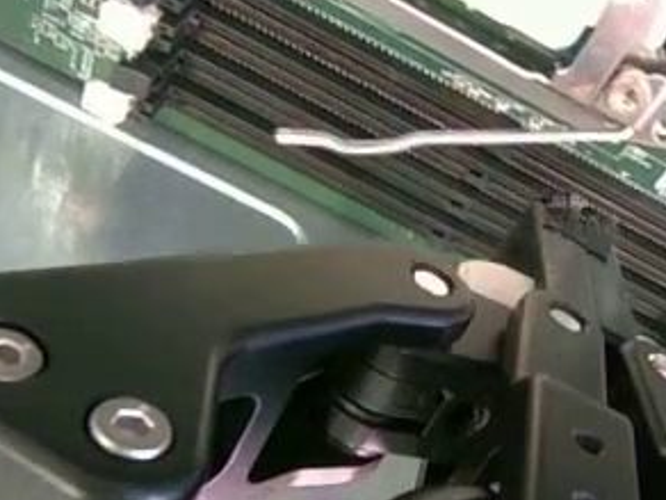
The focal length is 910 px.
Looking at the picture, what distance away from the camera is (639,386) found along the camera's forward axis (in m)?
0.113

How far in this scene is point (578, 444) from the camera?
88 millimetres

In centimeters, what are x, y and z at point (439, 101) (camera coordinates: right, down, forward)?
(2.3, -3.2, 19.5)

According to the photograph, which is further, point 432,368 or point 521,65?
point 521,65

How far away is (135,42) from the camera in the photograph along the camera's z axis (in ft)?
0.625

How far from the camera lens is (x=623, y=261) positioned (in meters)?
0.203

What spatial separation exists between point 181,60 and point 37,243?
4.9 cm

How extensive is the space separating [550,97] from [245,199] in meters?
0.078

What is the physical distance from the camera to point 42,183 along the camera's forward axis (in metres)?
0.204

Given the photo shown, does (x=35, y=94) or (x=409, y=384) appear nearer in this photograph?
(x=409, y=384)

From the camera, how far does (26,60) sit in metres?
0.224

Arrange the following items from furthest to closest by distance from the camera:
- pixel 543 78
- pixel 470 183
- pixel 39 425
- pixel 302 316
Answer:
pixel 470 183 → pixel 543 78 → pixel 302 316 → pixel 39 425

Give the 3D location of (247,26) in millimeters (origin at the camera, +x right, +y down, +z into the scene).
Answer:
(-17, -46, 197)

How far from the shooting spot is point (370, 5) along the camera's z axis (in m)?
0.183

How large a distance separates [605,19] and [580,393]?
0.307 ft

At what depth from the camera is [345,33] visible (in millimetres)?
193

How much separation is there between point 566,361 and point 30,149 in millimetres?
142

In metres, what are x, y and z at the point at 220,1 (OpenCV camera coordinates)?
(-0.022, -0.051, 0.194)

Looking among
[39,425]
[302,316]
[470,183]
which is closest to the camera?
[39,425]

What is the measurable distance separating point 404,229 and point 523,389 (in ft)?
0.413

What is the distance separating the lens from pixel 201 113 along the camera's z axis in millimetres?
215

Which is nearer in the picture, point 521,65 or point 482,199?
point 521,65
